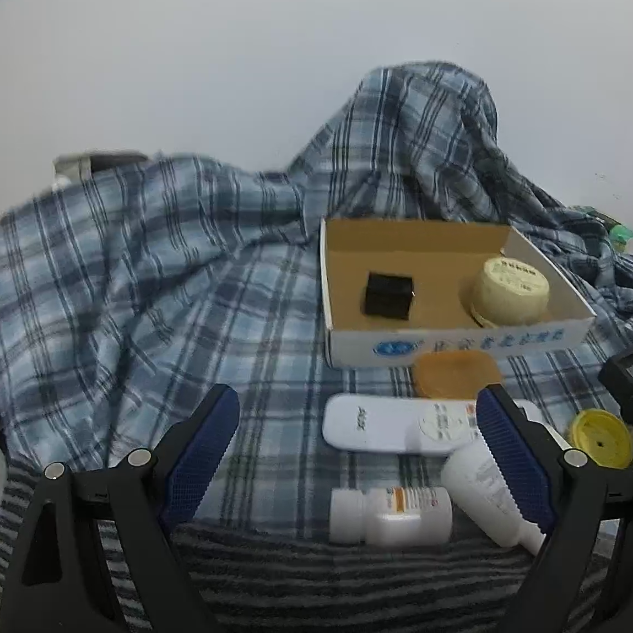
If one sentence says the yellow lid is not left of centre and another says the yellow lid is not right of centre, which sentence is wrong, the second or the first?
the second
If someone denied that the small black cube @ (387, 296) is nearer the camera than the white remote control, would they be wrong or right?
right
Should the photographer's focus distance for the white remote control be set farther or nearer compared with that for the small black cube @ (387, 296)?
nearer
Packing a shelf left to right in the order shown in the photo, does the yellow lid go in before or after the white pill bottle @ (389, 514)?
after
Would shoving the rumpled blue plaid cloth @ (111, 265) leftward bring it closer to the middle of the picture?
no
